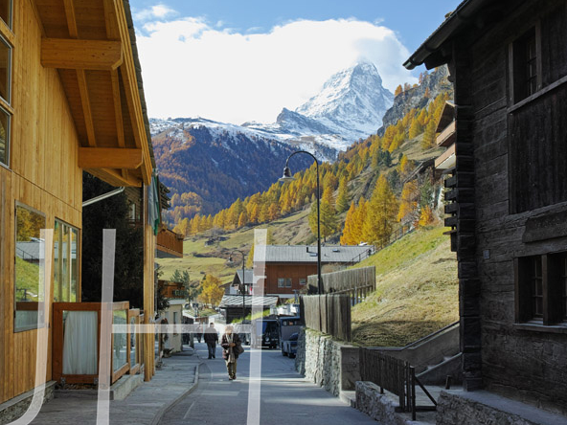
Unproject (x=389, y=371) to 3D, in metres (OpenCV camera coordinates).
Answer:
(1.99, 3.00, 14.02)

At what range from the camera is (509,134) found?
10171 millimetres

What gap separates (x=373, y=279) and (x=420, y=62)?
2653cm

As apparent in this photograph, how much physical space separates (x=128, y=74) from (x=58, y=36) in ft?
5.44

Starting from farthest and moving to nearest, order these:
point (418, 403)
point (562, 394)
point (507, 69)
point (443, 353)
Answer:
point (443, 353) → point (418, 403) → point (507, 69) → point (562, 394)

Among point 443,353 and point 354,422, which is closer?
point 354,422

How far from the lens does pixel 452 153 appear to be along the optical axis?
88.9 feet

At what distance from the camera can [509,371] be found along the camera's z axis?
10.1 meters

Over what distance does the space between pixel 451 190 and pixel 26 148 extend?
23.2ft

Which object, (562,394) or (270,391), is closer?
(562,394)

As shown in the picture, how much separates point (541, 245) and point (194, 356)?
34843mm

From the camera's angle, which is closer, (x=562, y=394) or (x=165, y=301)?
(x=562, y=394)

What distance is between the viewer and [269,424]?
43.5 ft

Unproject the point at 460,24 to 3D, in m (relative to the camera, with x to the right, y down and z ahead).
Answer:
(2.54, -2.70, 10.73)

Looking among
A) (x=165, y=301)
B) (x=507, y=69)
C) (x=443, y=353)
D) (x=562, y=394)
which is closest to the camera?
(x=562, y=394)

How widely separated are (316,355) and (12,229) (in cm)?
1502

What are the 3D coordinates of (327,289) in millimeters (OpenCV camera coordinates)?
(2517, 4467, 43078)

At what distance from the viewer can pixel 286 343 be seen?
134ft

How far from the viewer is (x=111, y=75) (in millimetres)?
15200

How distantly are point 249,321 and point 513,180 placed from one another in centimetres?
5400

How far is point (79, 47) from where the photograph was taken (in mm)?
13695

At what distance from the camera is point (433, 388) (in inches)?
656

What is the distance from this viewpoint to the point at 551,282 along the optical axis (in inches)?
355
